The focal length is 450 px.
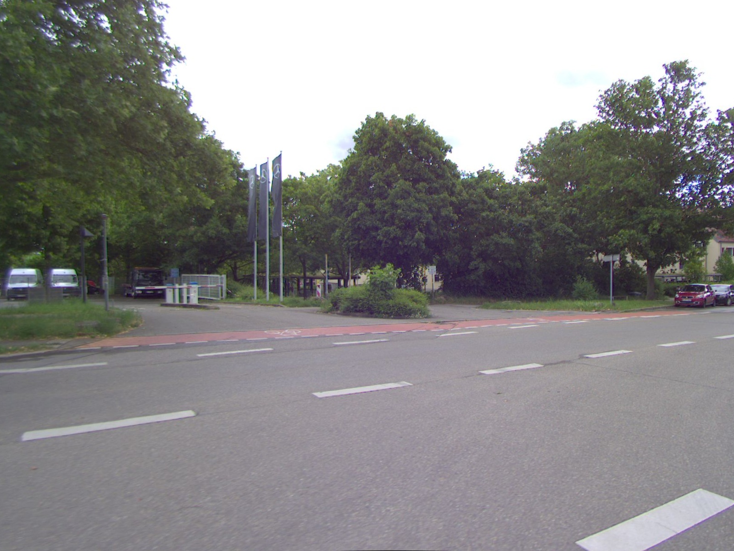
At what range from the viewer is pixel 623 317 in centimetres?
1675

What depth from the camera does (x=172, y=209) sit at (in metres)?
36.2

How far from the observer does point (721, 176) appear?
90.8ft

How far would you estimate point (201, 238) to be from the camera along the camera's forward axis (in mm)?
35061

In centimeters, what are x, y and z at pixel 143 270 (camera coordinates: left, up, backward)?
(2030, 47, -4254)

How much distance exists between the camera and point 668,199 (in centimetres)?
2975

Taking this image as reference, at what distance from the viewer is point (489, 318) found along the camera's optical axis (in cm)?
1643

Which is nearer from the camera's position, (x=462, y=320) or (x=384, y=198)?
(x=462, y=320)

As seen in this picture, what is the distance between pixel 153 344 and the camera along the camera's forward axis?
10187 mm

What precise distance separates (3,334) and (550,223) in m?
31.1

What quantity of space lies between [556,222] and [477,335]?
23.1m

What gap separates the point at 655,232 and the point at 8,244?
125 feet

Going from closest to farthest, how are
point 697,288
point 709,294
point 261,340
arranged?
point 261,340 → point 697,288 → point 709,294

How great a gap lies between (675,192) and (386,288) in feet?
78.9

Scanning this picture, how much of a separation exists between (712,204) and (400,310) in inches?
929

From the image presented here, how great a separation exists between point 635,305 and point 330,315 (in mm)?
17887

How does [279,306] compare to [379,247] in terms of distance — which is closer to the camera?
[279,306]

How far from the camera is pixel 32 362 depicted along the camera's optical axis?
809cm

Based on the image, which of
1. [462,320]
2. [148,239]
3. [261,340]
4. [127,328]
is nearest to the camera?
[261,340]

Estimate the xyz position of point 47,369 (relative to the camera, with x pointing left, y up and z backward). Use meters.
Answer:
(5.22, -1.48, -7.75)

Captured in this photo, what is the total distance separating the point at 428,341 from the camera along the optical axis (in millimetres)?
10674

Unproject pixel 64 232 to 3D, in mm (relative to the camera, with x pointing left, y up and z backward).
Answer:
(16888, 2327, -26484)

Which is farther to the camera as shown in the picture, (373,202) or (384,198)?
(373,202)
